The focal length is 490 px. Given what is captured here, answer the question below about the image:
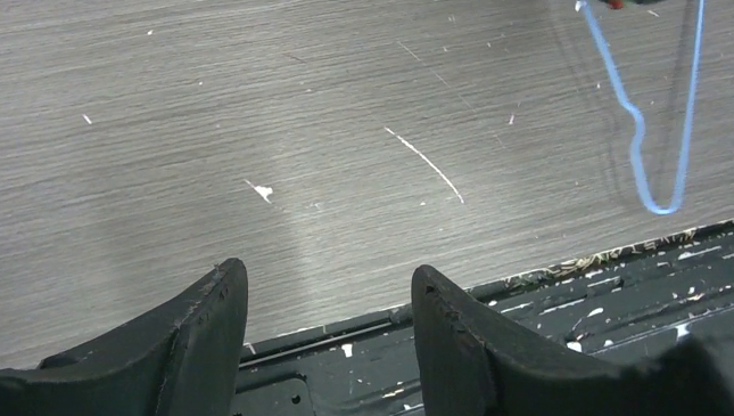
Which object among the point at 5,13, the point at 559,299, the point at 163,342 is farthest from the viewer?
the point at 559,299

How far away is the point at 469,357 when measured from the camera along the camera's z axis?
89mm

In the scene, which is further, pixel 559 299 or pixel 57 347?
pixel 559 299

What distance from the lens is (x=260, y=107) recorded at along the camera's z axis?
0.332 metres

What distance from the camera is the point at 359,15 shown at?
0.348 metres

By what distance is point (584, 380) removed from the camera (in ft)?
0.173

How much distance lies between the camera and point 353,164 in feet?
1.135

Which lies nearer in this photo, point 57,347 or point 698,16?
point 57,347

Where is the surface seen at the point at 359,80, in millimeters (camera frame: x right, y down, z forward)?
(-6, -89, 348)

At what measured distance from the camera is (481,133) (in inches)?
14.49

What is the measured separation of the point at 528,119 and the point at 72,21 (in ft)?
1.057

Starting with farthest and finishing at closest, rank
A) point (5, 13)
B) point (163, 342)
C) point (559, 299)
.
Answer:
point (559, 299)
point (5, 13)
point (163, 342)

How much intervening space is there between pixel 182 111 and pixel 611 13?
0.332 meters

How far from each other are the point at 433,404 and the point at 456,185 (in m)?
0.260

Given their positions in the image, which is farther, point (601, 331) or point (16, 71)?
point (601, 331)

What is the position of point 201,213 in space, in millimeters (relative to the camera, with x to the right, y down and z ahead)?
(-110, 4, 322)

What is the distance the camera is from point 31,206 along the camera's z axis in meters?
0.298

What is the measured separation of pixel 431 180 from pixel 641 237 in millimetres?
179

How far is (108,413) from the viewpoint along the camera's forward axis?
0.201 feet

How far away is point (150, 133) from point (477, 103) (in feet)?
0.755

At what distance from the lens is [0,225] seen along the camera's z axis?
29.4cm

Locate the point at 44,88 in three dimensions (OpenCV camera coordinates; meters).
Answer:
(-0.205, -0.076, 0.301)

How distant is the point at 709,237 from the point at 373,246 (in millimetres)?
283
